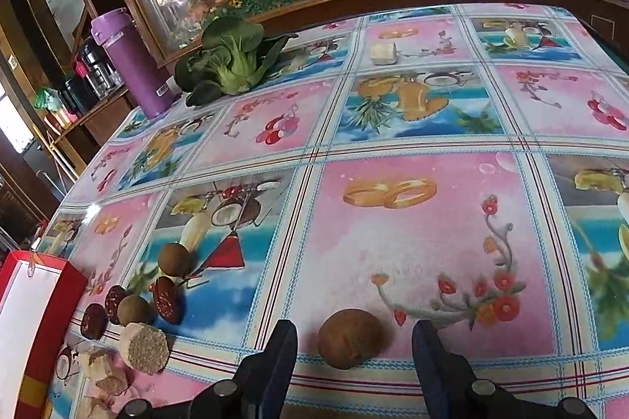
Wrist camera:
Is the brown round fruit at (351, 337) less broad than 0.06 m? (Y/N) Y.
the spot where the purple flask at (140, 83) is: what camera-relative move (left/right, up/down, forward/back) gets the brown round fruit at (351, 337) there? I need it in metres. Left 0.350 m, then up 0.302 m, then forward 0.263 m.
